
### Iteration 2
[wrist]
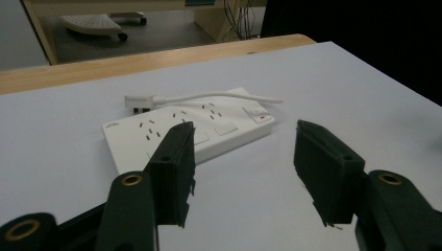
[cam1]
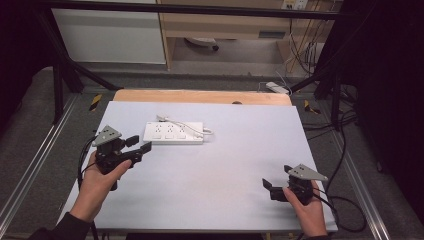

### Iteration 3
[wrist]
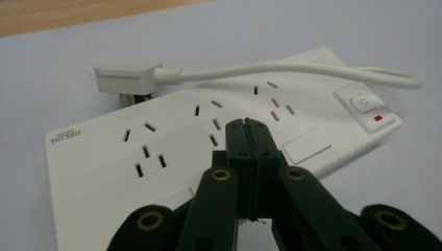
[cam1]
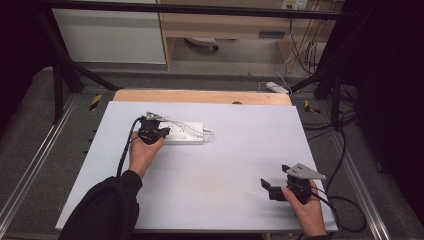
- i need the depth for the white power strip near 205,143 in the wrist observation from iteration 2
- about 272 mm
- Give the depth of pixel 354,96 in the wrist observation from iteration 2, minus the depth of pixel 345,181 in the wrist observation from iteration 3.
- 291 mm
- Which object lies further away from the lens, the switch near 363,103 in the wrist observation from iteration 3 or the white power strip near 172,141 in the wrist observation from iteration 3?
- the switch
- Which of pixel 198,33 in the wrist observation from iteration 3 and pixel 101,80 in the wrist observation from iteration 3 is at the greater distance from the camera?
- pixel 198,33 in the wrist observation from iteration 3
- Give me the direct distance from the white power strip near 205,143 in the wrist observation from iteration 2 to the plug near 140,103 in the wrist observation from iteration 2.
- about 102 mm
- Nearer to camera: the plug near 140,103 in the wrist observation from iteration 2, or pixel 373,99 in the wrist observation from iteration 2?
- the plug near 140,103 in the wrist observation from iteration 2
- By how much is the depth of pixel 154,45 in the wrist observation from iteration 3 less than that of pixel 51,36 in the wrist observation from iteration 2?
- 1296 mm
